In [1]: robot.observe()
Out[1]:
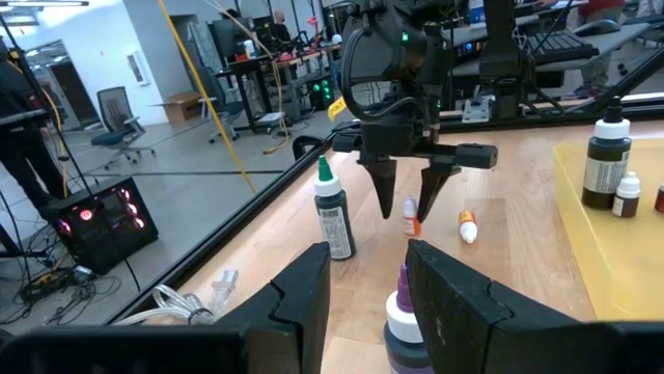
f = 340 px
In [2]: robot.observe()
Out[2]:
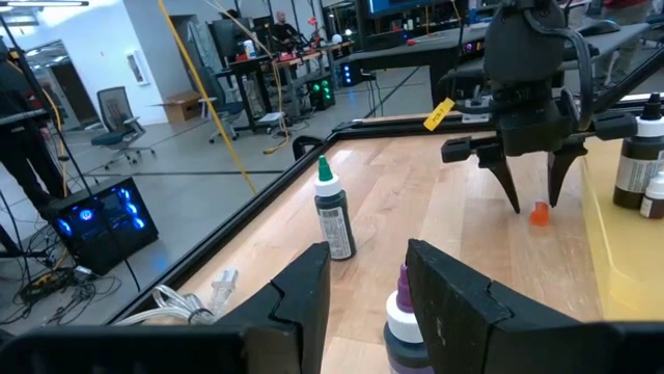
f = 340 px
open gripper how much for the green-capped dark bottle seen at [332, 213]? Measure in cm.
3.2
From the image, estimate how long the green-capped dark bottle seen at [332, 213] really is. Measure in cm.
12.4
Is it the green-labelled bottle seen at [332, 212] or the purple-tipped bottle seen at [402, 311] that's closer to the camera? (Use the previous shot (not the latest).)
purple-tipped bottle
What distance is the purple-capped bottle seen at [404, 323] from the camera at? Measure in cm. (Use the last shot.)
20.8
